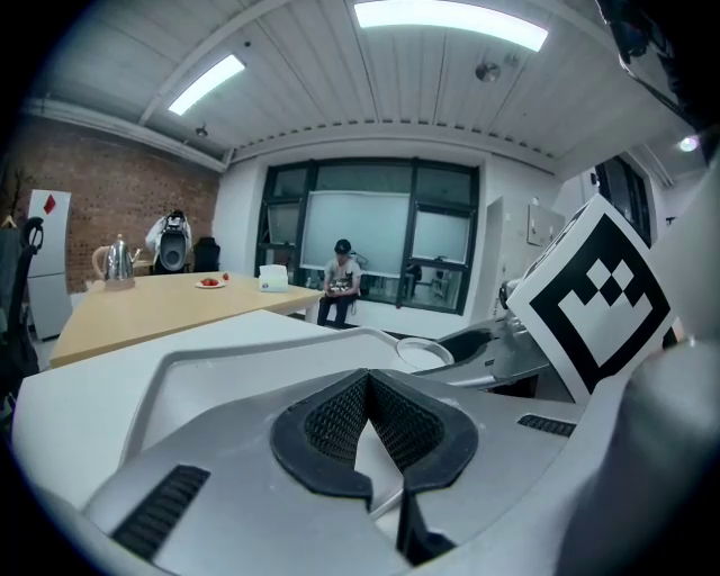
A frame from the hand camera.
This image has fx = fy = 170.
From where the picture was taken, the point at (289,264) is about 2.73 metres away.
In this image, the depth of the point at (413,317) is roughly 2.24 metres.
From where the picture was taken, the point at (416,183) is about 2.17 metres away.
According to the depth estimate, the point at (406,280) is 2.35 metres from the camera.
